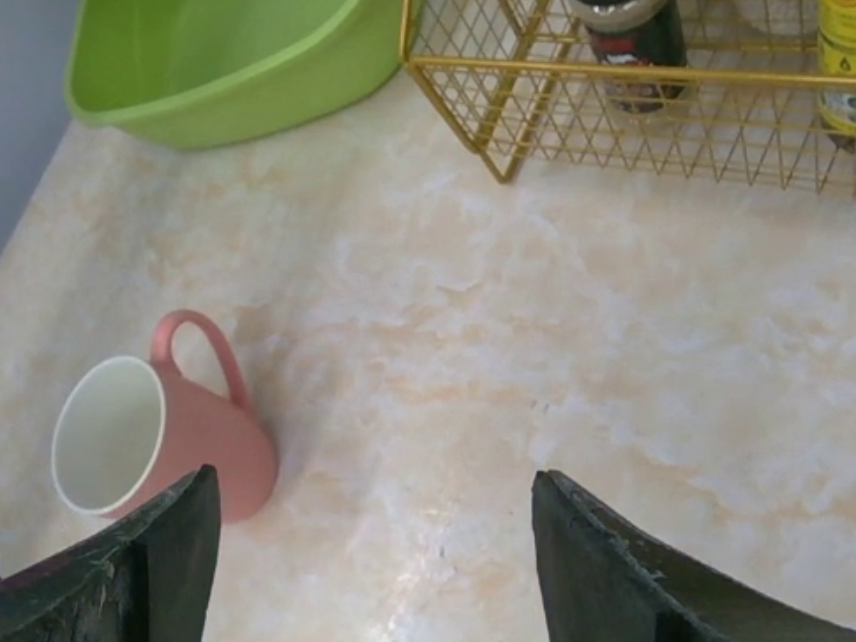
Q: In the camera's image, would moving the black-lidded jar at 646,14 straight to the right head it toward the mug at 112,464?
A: no
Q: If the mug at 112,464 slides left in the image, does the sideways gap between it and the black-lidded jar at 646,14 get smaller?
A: no
